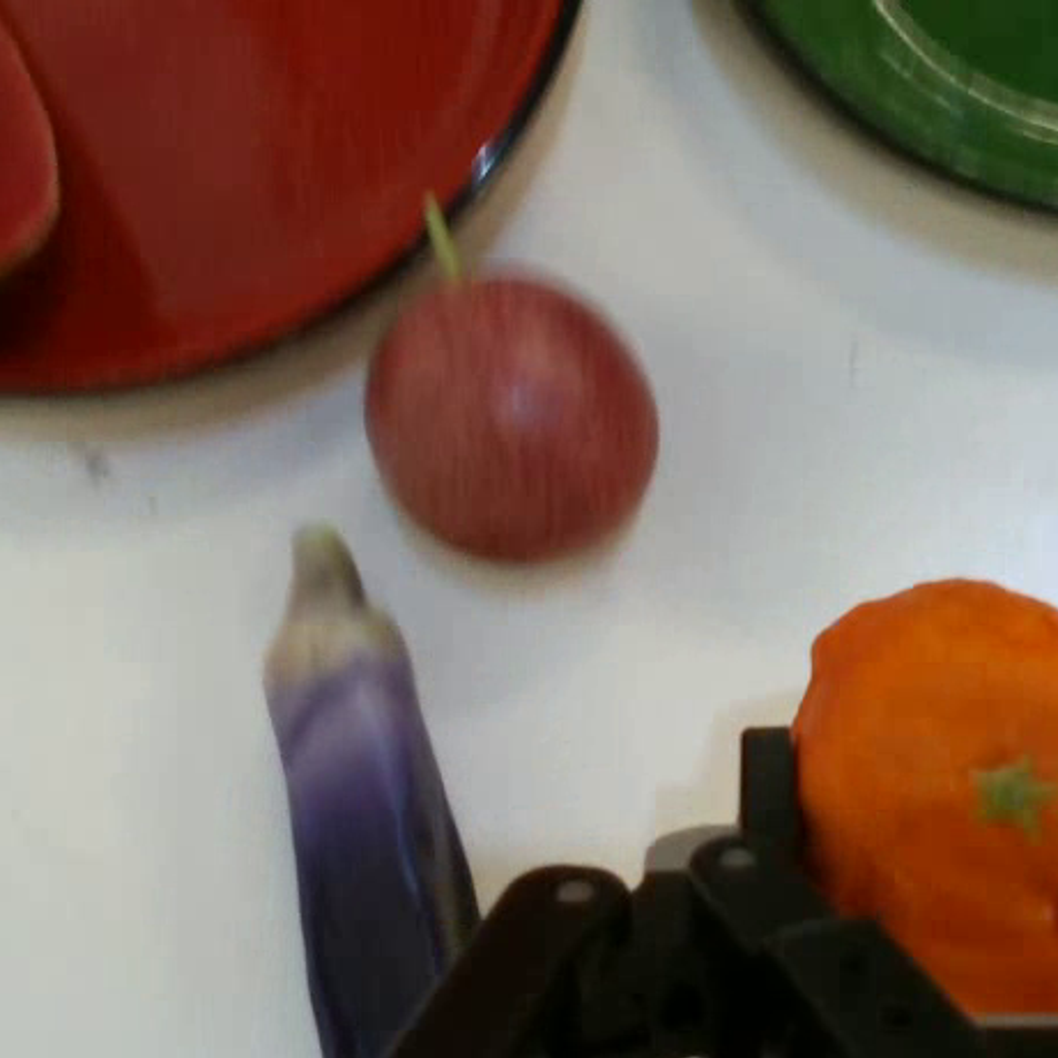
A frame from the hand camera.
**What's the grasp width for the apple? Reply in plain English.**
Maybe 6.1 centimetres.

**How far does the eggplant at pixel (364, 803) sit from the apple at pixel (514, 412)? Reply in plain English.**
Just about 8.6 centimetres.

